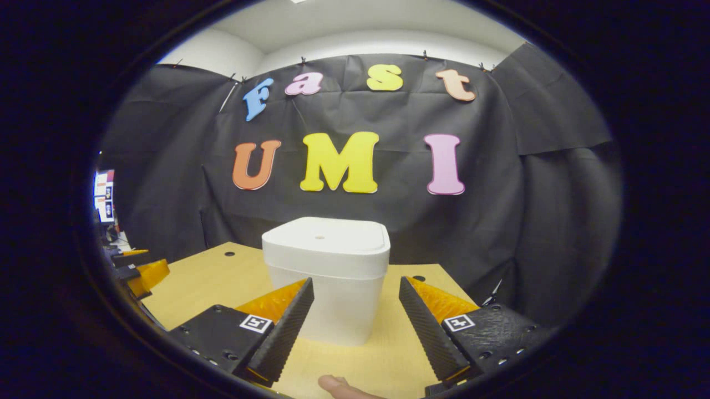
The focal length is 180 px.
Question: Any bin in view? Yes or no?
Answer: Yes.

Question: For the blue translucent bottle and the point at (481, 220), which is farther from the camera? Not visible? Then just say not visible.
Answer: not visible

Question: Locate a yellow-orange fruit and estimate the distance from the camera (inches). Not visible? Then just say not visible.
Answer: not visible

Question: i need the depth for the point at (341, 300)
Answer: Looks like 9.1 in.

